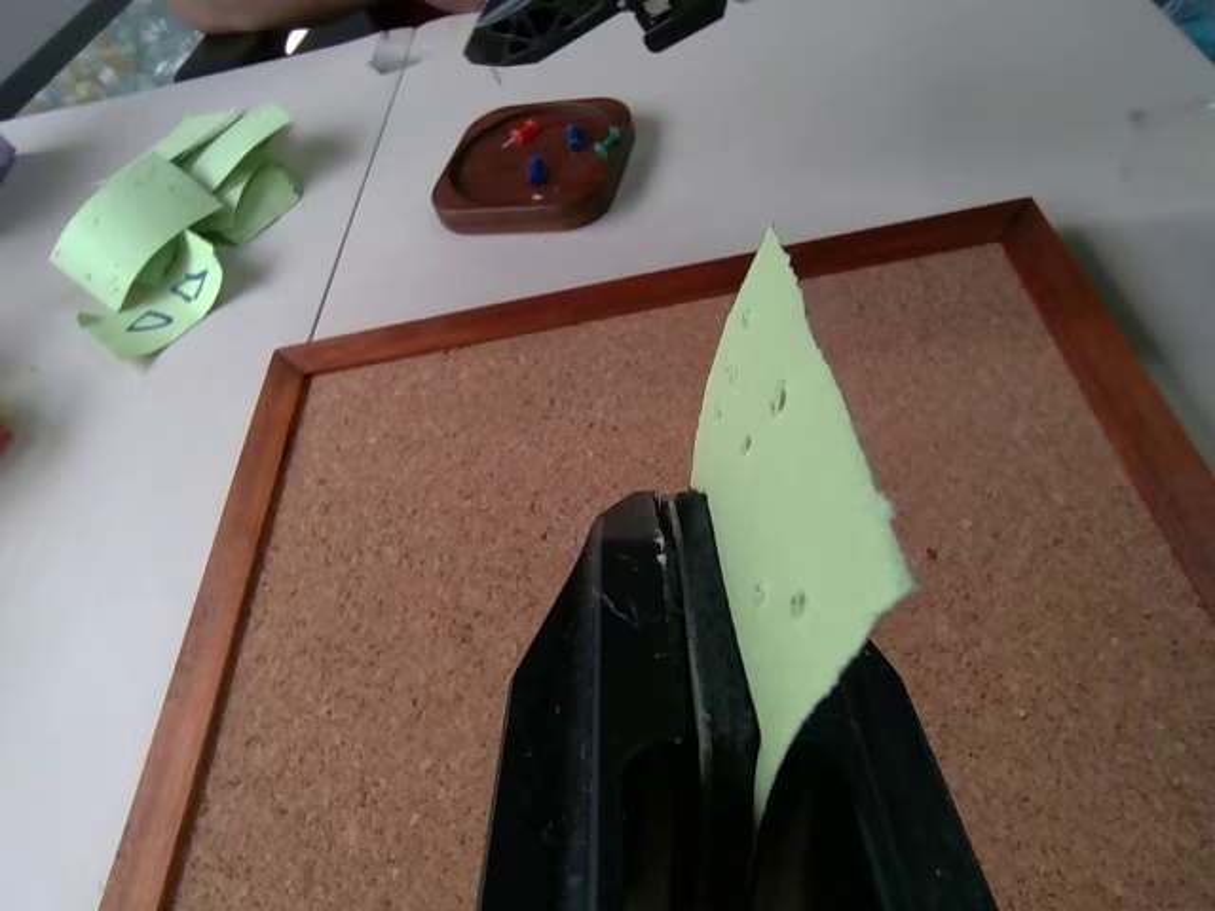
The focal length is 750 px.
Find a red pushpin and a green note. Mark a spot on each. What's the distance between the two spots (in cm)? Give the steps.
Red pushpin: pixel (521, 133), depth ≈ 35.0 cm
Green note: pixel (166, 312), depth ≈ 36.4 cm
Gap in the image plane ≈ 19.4 cm
Depth gap = 36.4 - 35.0 = 1.4 cm
Total distance = √(gap in the image plane² + depth gap²) = √(19.4² + 1.4²) = 19.5 cm
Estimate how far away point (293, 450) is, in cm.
27.5
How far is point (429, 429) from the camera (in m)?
0.264
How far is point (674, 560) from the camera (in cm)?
7.5
